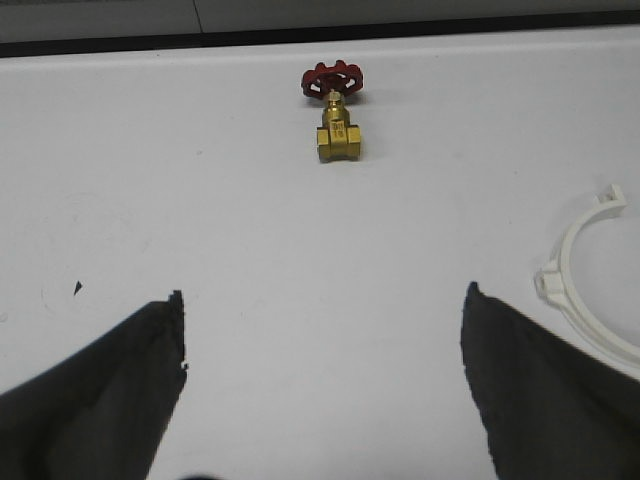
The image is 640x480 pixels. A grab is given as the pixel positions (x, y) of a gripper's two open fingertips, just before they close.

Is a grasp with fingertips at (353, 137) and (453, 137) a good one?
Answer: No

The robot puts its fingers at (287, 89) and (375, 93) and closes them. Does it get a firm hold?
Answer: Yes

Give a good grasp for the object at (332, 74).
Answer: [[294, 80], [361, 108]]

